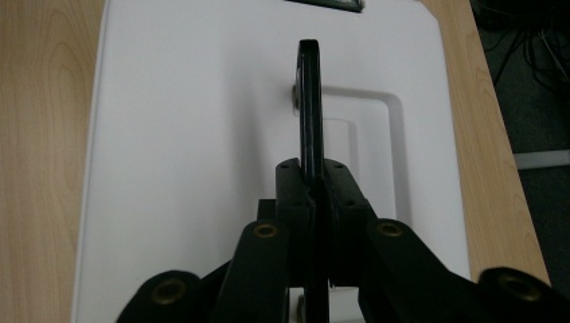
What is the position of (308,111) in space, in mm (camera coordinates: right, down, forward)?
(8, -17, 99)

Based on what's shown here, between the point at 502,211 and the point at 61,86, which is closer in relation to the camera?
the point at 61,86

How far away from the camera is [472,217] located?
1.092 ft

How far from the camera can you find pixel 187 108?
155mm

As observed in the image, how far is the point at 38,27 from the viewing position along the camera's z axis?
0.809 feet

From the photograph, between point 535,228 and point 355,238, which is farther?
point 535,228

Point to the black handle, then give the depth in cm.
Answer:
(309,101), 9.9 cm

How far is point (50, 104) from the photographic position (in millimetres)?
239

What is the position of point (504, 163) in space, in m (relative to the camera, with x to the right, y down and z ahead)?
(0.273, 0.003, 0.360)

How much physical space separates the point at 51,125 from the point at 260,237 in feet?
0.835

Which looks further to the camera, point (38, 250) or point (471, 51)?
point (471, 51)

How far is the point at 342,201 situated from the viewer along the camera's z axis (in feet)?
0.255

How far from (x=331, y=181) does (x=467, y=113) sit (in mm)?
347

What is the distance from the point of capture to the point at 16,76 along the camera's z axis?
236mm

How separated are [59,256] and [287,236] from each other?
240 millimetres

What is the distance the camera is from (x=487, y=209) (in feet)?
1.116

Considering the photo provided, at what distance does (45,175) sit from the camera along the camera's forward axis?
0.753 ft

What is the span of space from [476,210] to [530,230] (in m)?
0.083
